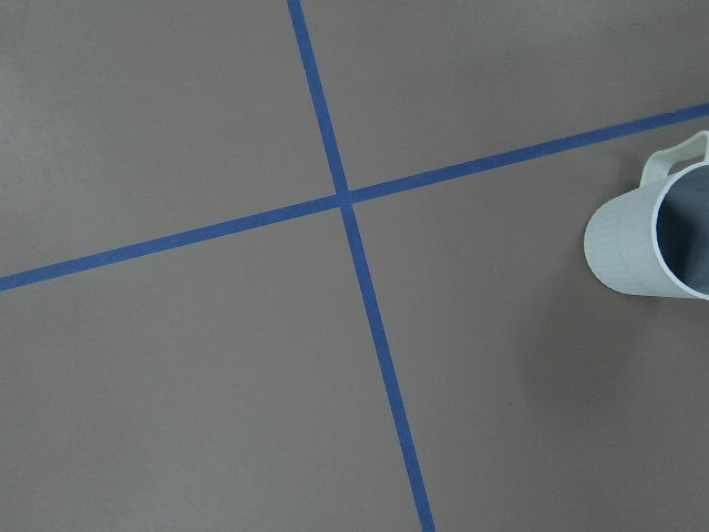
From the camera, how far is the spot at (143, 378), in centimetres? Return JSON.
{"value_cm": 38.8}
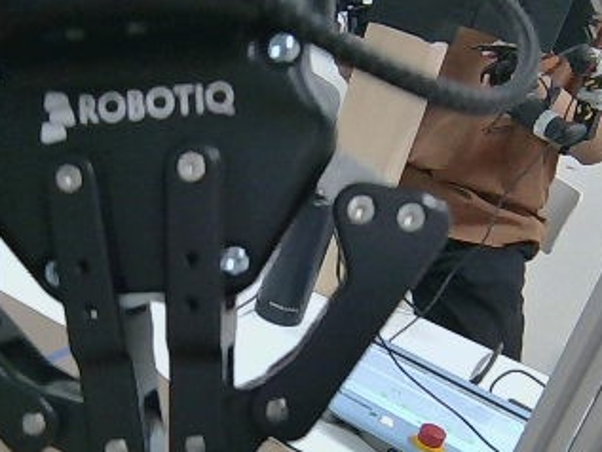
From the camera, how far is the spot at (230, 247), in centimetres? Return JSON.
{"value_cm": 18.1}
